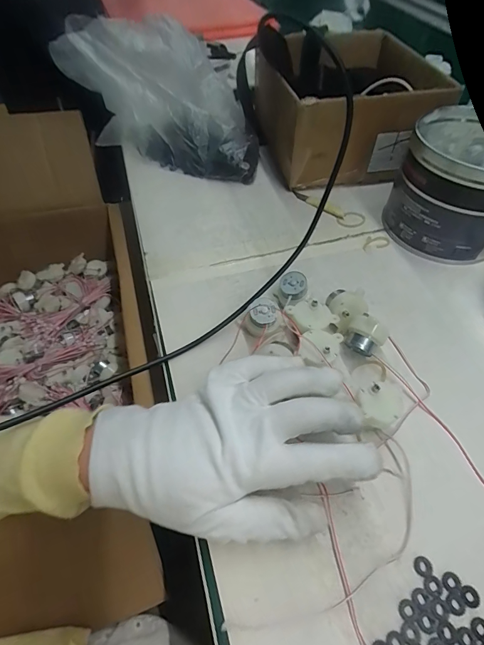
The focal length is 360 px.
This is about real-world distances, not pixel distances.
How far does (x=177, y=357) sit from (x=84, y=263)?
0.396 meters

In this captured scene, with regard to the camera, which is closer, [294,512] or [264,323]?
[294,512]

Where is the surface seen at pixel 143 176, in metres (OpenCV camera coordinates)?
(-0.132, -0.195, 0.486)

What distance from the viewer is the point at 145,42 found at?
0.455 m

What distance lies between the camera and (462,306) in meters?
0.345

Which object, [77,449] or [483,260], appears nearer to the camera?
[77,449]

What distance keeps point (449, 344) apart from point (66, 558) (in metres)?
0.383

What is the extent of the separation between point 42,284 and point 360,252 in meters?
0.505

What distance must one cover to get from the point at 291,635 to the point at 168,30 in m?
0.614

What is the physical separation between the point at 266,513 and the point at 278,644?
0.067m

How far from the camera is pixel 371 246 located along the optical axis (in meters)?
0.397

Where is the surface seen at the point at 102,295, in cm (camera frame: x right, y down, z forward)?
(-22.0, -4.2, 57.5)

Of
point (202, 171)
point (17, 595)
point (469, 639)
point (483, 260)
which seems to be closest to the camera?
point (469, 639)

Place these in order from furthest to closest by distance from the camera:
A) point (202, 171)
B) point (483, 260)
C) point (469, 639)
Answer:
point (202, 171)
point (483, 260)
point (469, 639)

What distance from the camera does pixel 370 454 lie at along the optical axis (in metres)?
0.221

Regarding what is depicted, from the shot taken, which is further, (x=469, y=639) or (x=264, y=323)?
(x=264, y=323)

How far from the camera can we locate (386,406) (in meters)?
0.254

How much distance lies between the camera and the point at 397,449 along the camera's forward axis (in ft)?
0.853

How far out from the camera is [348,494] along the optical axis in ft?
0.807

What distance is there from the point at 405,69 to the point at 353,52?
0.099 metres

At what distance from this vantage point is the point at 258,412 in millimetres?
232

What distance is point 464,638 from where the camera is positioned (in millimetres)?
201

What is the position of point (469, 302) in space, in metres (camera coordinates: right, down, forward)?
(0.217, -0.019, 0.347)
